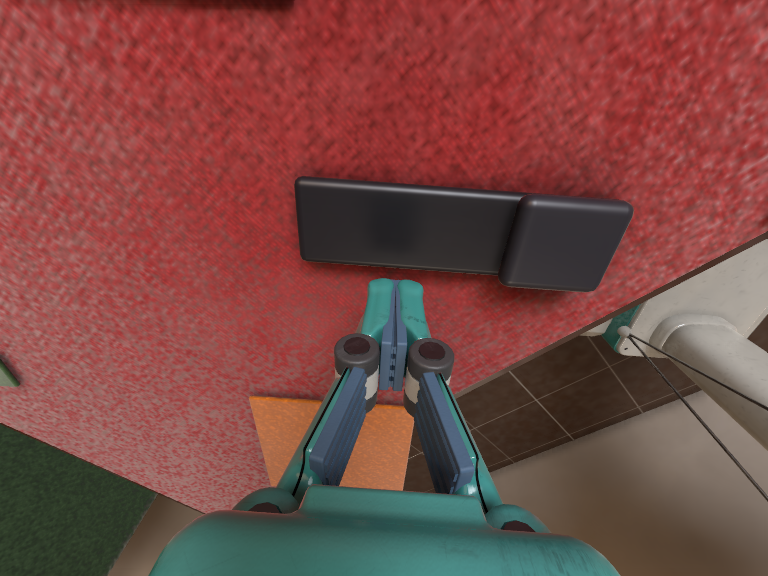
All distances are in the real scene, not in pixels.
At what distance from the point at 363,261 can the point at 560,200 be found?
97mm

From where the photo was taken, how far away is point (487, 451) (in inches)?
57.77

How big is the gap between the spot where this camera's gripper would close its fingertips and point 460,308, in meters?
0.067

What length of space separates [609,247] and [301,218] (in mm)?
148

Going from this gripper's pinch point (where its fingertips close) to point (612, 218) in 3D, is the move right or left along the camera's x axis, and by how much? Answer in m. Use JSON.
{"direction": "right", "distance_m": 0.098}

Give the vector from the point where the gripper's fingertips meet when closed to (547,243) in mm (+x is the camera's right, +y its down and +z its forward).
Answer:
(73, -34, 9)

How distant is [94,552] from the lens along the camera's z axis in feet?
1.988

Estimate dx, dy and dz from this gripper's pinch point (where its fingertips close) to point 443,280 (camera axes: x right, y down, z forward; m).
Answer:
(0.030, -0.018, 0.043)

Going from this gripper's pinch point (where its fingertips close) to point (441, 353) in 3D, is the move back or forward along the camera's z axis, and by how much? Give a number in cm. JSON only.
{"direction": "back", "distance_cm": 3.7}

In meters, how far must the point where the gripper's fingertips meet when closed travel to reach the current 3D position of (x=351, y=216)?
0.055

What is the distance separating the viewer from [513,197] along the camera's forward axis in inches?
5.71

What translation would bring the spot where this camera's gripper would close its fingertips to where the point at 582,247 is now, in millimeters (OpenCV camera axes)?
(89, -32, 9)

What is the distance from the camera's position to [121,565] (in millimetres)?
1002

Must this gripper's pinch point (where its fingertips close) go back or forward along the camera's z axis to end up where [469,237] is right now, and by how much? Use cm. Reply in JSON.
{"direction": "forward", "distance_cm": 1.9}

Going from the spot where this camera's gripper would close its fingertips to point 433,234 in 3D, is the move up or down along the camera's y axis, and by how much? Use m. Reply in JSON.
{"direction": "up", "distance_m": 0.040}

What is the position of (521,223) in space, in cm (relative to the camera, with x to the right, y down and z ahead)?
(6.3, -3.0, 14.2)

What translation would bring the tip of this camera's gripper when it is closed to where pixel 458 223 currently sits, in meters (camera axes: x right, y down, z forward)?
(0.032, -0.045, 0.016)

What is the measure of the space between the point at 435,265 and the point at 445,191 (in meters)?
0.038

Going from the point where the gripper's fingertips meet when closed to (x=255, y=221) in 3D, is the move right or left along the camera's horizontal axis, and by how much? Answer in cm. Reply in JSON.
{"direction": "left", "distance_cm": 7.3}

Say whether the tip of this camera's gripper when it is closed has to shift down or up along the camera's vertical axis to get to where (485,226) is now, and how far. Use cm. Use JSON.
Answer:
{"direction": "up", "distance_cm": 4.4}
